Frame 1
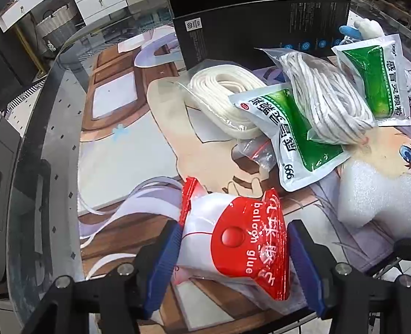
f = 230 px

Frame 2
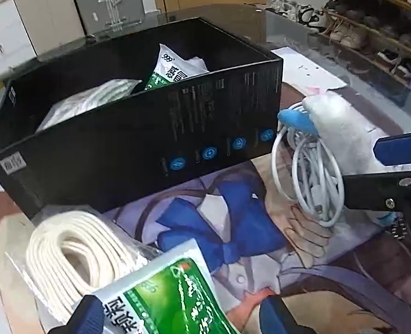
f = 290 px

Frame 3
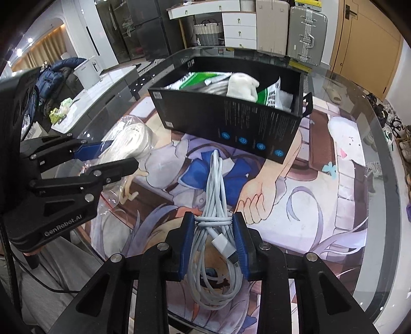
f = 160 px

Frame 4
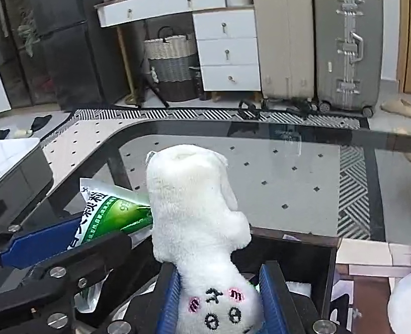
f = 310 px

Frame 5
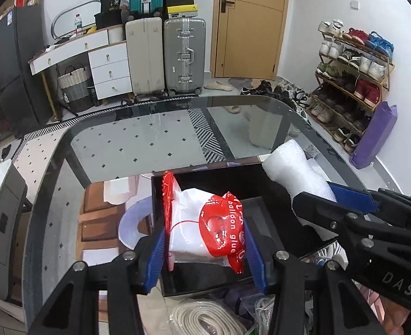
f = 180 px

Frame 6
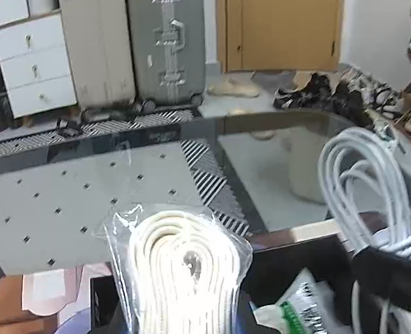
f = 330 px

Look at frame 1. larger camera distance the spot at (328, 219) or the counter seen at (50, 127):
the counter seen at (50, 127)
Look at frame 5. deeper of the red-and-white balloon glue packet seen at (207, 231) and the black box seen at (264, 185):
the black box
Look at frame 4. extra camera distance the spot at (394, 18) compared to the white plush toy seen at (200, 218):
1420 mm
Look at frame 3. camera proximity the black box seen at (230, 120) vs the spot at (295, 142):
the black box seen at (230, 120)
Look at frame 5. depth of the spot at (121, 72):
1257 mm
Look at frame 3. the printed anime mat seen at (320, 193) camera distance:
153 mm
